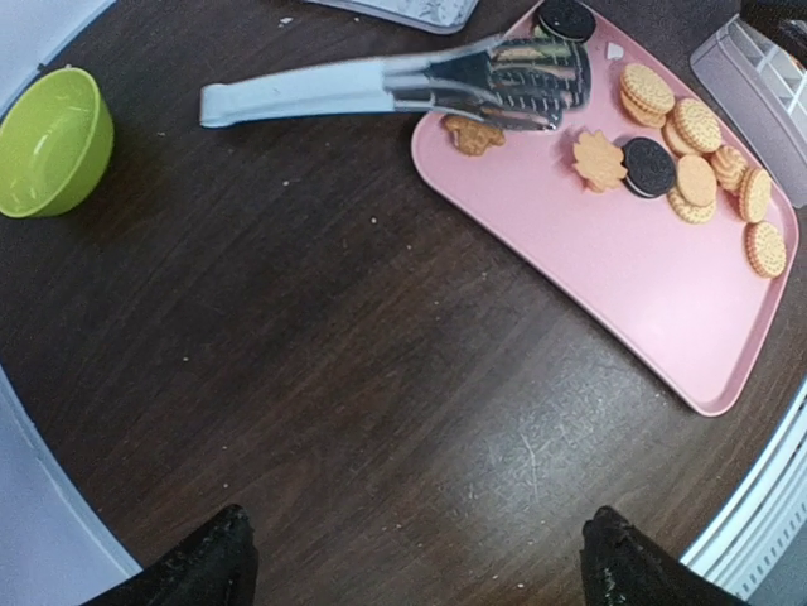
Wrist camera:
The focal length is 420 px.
1. In the wrist-mounted camera's picture, how far above or below the tool's aim does the brown flower-shaped cookie at (598, 157) appear? Use millimetres.
79 up
2. what's the forward distance to the pink tray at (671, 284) from the fingertips along the approach axis
Use millimetres. Just the number.
192
3. After a 370mm push forward along its pointing axis, is the end effector still shy of the brown flower-shaped cookie at (598, 157)? Yes or no?
no
4. Side offset from my fingertips to the pink tray? Use millimetres.
182 right
5. Give me the side offset to the brown flower-shaped cookie at (598, 157), measured from the fingertips. Use millimetres.
121 right
